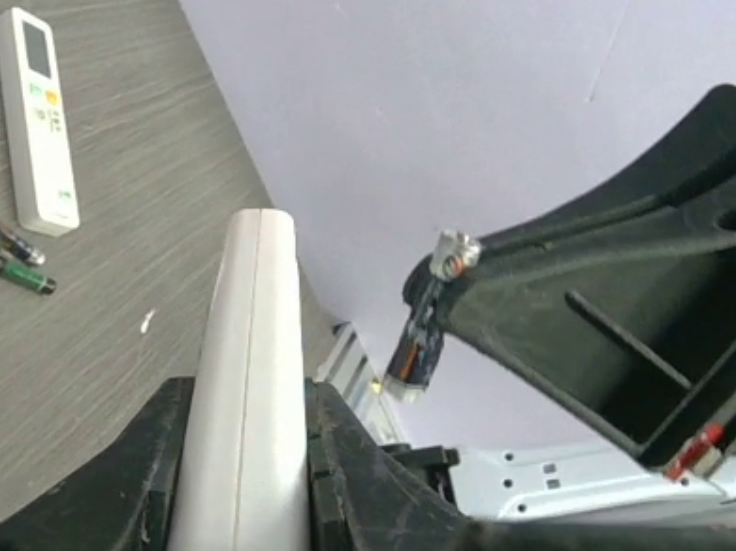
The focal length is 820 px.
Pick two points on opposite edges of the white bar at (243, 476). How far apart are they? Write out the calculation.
Real size ≈ 1.6 cm
Edges: (179, 476), (305, 476)
Size in the image = 305 − 179 = 126 px
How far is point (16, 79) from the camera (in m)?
0.513
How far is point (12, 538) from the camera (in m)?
0.076
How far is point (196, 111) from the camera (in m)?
0.746
